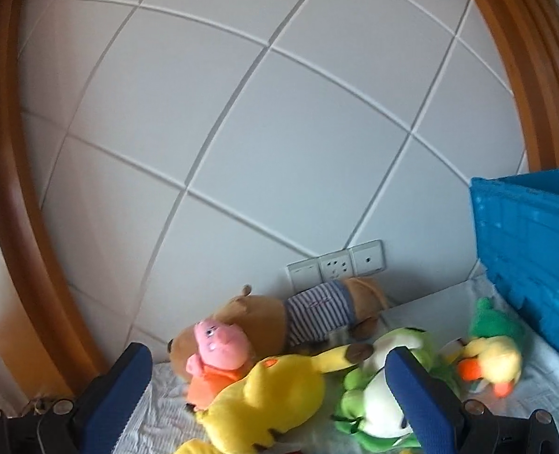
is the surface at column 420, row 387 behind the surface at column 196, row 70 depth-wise No
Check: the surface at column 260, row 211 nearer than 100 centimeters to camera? Yes
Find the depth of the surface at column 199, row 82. 62.2 centimeters
